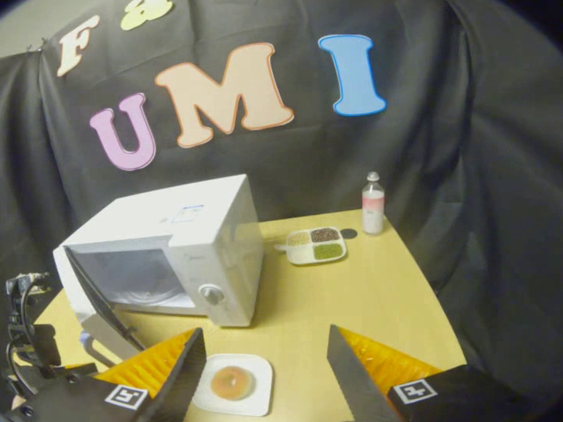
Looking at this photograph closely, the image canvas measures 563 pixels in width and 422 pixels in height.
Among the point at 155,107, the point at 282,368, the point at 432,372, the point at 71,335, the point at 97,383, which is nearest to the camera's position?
the point at 97,383

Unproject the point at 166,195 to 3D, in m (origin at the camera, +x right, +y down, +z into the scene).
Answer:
(-0.275, -0.047, 0.551)

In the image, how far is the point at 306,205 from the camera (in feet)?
2.687

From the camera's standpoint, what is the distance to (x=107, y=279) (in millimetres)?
526

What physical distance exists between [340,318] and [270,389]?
0.669 ft

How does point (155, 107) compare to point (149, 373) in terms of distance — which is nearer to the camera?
point (149, 373)

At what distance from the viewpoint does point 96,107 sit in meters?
0.651

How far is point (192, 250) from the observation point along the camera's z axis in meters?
0.352

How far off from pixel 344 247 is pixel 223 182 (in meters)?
0.358

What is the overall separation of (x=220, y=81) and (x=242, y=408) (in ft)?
2.886

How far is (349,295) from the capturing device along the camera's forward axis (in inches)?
19.03

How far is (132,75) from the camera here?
599mm

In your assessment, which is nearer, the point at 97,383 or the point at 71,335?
the point at 97,383

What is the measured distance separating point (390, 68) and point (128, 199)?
2.900 feet

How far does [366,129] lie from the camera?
68.3 cm

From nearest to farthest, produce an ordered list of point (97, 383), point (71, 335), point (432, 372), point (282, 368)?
point (97, 383), point (432, 372), point (282, 368), point (71, 335)

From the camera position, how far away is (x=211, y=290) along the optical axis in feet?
1.263

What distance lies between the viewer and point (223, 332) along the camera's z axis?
442 millimetres

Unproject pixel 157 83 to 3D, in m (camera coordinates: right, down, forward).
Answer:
(-0.380, -0.475, 0.618)

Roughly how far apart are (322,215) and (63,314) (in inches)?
38.74

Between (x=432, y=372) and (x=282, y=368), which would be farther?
(x=282, y=368)

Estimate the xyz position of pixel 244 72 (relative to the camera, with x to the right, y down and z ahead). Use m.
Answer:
(-0.096, -0.460, 0.609)

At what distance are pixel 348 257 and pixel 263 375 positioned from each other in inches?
14.91
